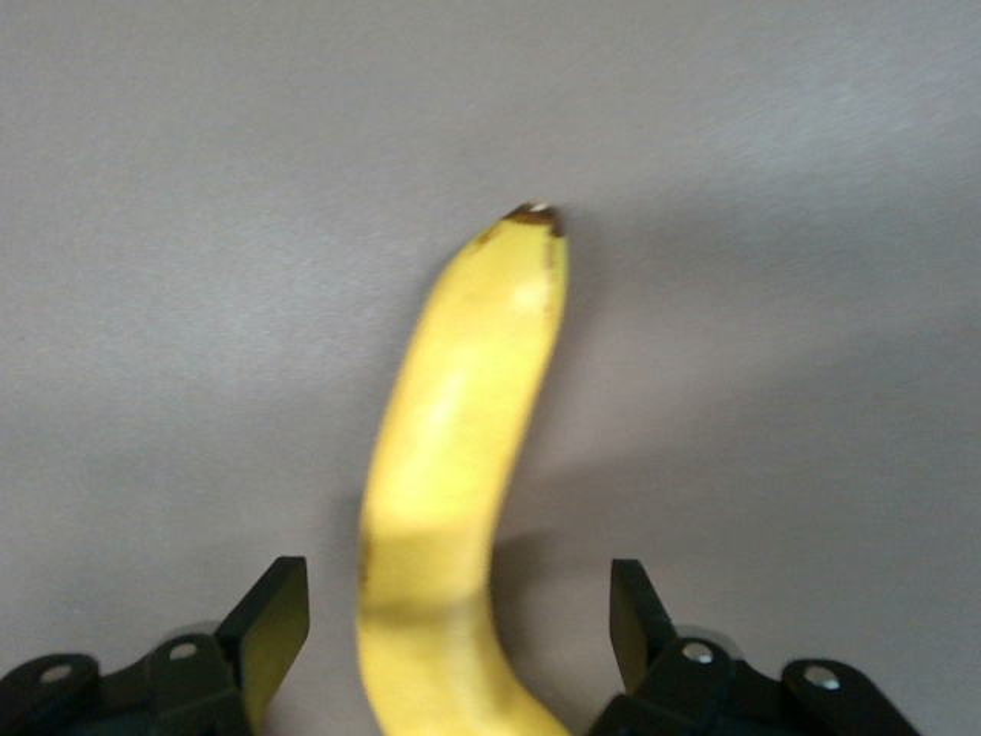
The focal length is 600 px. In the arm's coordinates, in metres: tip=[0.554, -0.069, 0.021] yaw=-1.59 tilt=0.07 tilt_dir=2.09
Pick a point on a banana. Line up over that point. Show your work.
Banana: pixel (437, 675)
Where the gripper would land: (458, 599)
Offset right in the picture ≈ -0.005 m
Offset up in the picture ≈ -0.016 m
Picture right, in the arm's axes = (cos(yaw), sin(yaw)) = (cos(-1.59), sin(-1.59)) = (-0.019, -1.000)
Picture up, in the arm's axes = (-sin(yaw), cos(yaw)) = (1.000, -0.019)
Move = offset right * picture right + offset up * picture up = -0.005 * (-0.019, -1.000) + (-0.016) * (1.000, -0.019) = (-0.016, 0.005) m
Goal = tip + move = (0.554, -0.069) + (-0.016, 0.005) = (0.538, -0.064) m
Distance to move = sqrt((-0.016)^2 + 0.005^2) = 0.017 m
Lined up already (within 0.02 m)? 0.017 < 0.02, so yes
